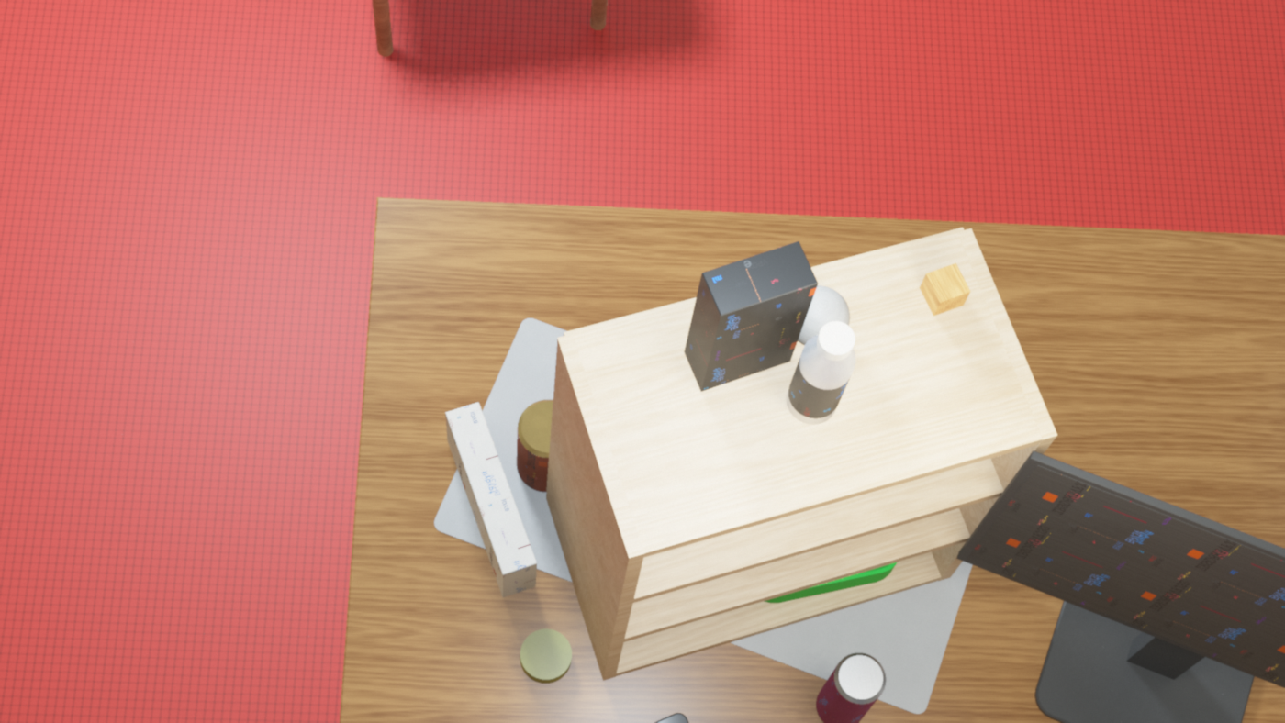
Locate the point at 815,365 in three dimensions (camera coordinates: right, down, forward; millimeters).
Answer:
(145, 3, 1656)

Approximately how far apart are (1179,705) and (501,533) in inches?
29.82

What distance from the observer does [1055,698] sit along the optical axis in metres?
2.130

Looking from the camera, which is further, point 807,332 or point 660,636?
point 660,636

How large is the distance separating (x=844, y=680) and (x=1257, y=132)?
191.9 centimetres

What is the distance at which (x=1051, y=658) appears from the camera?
214.7 cm

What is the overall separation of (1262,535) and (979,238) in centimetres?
47.1

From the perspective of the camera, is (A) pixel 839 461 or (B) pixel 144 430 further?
(B) pixel 144 430

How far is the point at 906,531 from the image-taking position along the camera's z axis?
2031 millimetres

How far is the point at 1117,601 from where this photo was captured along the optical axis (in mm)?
1982

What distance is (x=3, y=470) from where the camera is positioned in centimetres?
312.8

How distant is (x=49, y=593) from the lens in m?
3.057

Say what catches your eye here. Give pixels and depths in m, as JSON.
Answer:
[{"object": "block", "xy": [944, 289], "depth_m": 1.781}, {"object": "box", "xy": [491, 500], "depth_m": 2.088}]

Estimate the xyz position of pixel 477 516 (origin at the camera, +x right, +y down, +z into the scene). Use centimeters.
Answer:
(-17.8, 16.7, 212.9)

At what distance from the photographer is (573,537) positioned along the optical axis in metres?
2.039

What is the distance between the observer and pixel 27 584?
3060mm

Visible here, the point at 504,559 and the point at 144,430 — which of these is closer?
the point at 504,559

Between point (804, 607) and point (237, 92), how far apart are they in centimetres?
171.2
